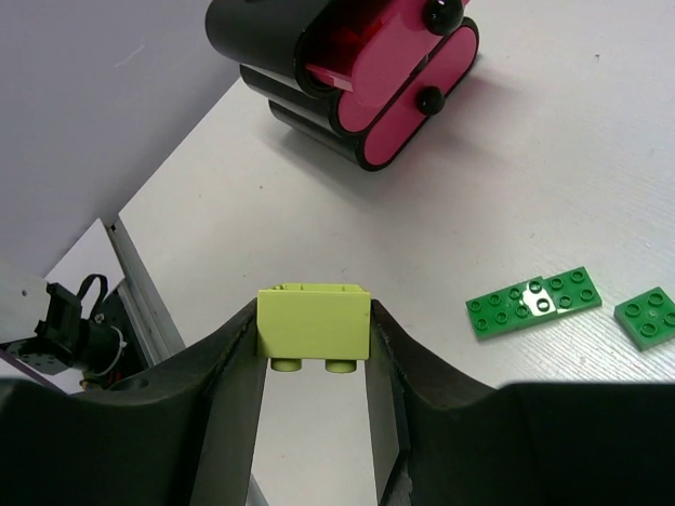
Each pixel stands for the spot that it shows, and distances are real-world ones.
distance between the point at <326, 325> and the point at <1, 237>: 0.802 m.
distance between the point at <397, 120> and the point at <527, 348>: 0.262 m.
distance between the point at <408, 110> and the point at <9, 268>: 0.436 m.
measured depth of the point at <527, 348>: 0.335 m.
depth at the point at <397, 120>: 0.453 m.
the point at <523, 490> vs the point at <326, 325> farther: The point at <326, 325>.
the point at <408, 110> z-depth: 0.456 m.
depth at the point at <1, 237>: 0.697 m.
